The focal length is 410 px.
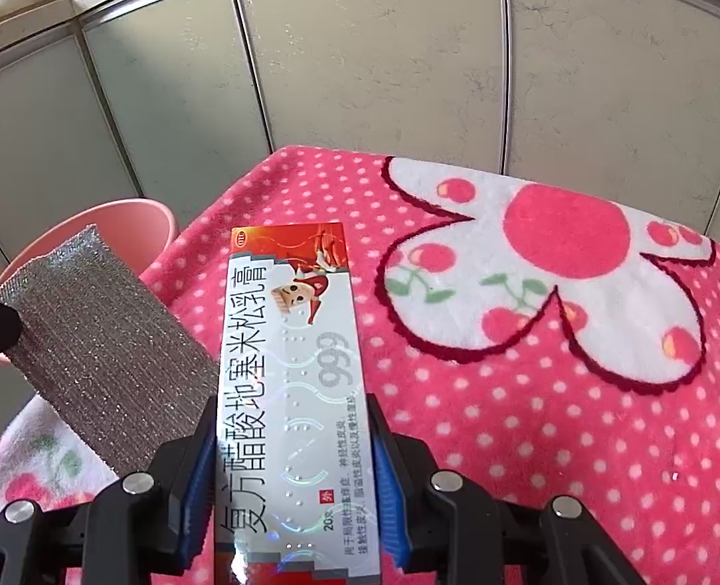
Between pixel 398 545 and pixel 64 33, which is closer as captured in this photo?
pixel 398 545

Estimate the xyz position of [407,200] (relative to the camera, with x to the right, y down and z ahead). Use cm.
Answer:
(3.8, -7.1, 31.5)

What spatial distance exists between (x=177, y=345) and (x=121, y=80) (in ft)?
2.412

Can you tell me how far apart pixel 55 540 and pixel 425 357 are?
0.189 m

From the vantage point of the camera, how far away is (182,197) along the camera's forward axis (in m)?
0.809

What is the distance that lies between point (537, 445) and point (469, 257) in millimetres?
135

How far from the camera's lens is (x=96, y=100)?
64.6 cm

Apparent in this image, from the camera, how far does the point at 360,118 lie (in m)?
0.589

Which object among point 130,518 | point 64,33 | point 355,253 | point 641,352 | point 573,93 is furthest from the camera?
point 64,33

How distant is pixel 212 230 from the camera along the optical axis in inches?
11.57

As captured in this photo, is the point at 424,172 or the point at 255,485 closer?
the point at 255,485

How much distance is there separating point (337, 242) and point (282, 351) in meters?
0.042

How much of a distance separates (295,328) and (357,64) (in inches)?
21.17

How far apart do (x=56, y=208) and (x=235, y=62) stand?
0.438 metres

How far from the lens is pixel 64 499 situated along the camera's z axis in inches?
5.99

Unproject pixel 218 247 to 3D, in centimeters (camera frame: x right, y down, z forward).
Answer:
(-10.4, -3.4, 29.1)

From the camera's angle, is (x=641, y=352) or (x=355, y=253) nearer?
(x=641, y=352)

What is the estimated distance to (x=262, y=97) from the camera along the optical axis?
60.2cm

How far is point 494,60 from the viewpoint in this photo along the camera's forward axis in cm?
46.8

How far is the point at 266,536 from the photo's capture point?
7.8 cm

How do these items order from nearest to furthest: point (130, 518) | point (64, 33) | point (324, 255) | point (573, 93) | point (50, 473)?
1. point (130, 518)
2. point (324, 255)
3. point (50, 473)
4. point (573, 93)
5. point (64, 33)

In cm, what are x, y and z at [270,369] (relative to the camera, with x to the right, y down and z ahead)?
(-2.3, 2.0, 10.4)

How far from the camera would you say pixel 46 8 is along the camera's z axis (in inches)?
17.33
